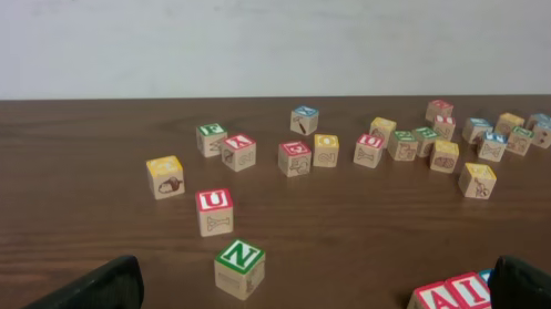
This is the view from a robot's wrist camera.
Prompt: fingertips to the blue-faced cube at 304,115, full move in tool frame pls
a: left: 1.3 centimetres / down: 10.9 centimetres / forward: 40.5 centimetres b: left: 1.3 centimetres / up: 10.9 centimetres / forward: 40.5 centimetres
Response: a

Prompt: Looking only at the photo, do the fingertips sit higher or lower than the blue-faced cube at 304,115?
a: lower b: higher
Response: a

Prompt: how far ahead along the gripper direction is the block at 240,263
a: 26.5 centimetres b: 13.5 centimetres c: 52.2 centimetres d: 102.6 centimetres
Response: b

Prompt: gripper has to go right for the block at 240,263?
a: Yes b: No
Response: b

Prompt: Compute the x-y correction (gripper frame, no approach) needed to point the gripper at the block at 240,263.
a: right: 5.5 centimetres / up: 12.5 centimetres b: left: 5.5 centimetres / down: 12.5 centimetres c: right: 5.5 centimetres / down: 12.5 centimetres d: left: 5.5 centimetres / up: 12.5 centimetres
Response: b

